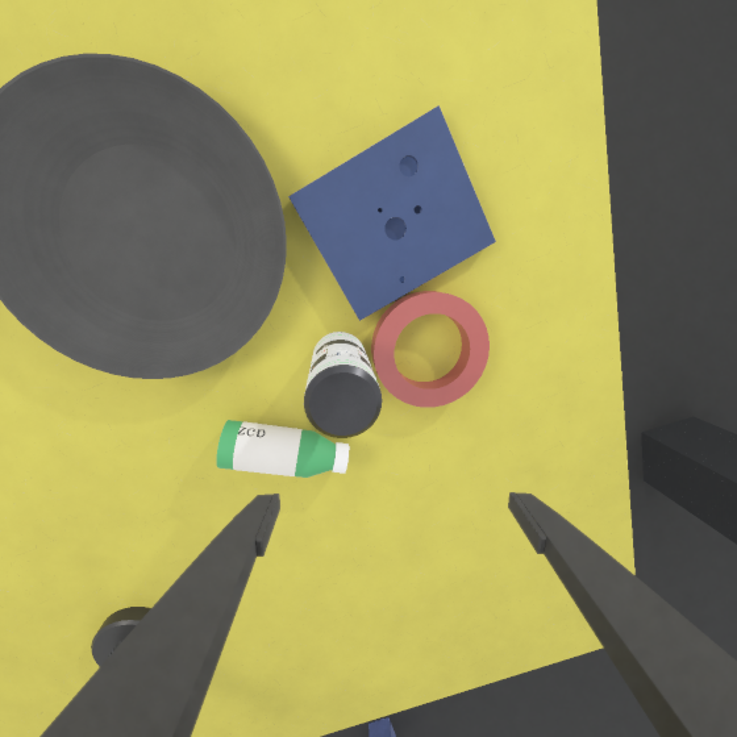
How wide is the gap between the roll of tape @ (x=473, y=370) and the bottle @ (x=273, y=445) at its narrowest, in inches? ~2.7 inches.
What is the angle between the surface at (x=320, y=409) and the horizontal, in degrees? ~0 degrees.
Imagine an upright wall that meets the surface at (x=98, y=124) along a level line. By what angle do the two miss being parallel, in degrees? ~61 degrees.
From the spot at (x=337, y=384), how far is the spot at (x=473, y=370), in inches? ~7.0 inches.
